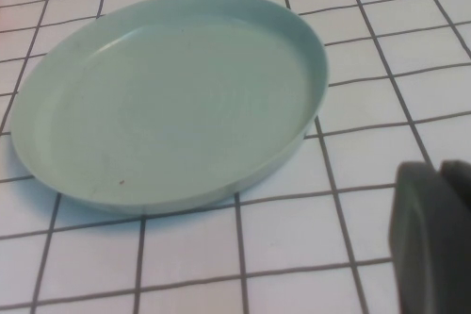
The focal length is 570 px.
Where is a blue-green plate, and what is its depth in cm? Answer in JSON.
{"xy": [168, 102], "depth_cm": 37.0}
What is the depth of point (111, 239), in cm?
30.5
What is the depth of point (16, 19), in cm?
48.4
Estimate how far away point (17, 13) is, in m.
0.492
